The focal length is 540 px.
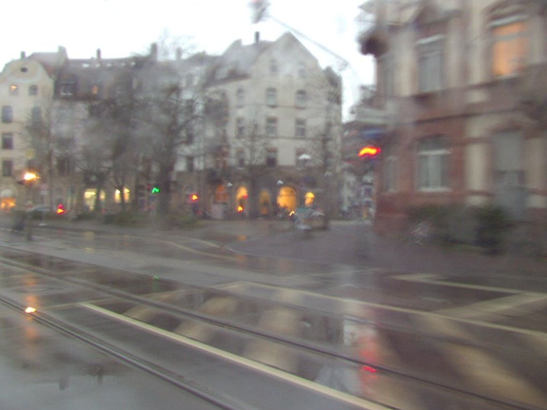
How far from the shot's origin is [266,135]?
198 ft

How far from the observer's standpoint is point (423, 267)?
12587 mm

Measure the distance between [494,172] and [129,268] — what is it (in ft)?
42.8

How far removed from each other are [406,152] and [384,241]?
14.5 ft

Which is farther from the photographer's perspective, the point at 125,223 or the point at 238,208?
the point at 238,208

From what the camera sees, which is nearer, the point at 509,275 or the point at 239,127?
the point at 509,275

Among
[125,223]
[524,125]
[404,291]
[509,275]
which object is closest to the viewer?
[509,275]

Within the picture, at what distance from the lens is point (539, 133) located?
1756cm

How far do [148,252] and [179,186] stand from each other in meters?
51.6

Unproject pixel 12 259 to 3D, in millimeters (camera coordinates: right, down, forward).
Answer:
(-7181, 1456, 14837)

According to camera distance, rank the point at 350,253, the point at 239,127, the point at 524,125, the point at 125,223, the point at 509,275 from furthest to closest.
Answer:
1. the point at 239,127
2. the point at 125,223
3. the point at 524,125
4. the point at 350,253
5. the point at 509,275

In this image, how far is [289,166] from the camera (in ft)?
201

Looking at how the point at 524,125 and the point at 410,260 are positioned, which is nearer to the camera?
the point at 410,260

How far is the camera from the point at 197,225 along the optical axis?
3509cm

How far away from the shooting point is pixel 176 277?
1077cm

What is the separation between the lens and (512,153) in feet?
60.5

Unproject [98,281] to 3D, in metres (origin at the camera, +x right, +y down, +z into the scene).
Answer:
(-3.33, 1.41, 10.24)

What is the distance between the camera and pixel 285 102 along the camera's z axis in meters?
61.2

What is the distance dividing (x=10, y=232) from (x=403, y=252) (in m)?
19.4

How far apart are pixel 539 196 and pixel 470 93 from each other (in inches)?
171

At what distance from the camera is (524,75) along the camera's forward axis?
16865mm

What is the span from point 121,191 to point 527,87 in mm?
55658

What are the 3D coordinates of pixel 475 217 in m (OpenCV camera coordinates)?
(5.71, 0.36, 15.13)
